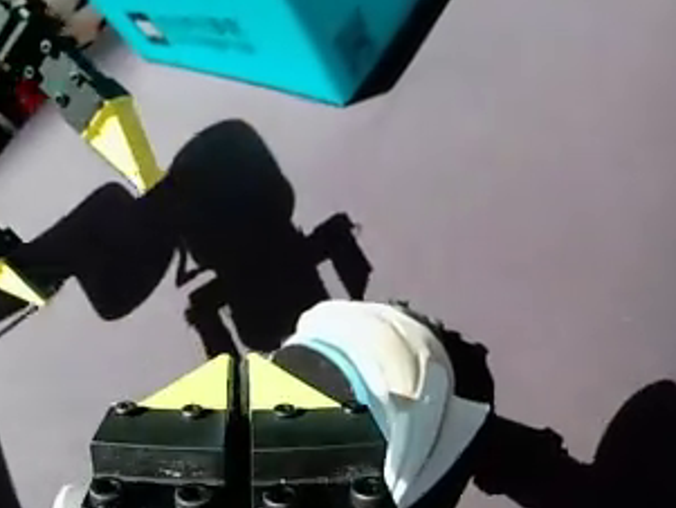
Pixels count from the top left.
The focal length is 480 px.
quick check: the spot at pixel (632, 243) or the spot at pixel (266, 52) closer to cam?
=> the spot at pixel (632, 243)
quick check: the spot at pixel (75, 389) or the spot at pixel (596, 369) closer to cam?
=> the spot at pixel (596, 369)
What distance separates the spot at pixel (508, 32) from the camera (cm)?
=> 35.0 centimetres
From this vantage point, how far off is the spot at pixel (396, 144) (cm)?
=> 34.5 centimetres
Tell me how far into the scene the spot at pixel (501, 28) sits, measured from the camera. I need it in cm.
=> 35.5 centimetres
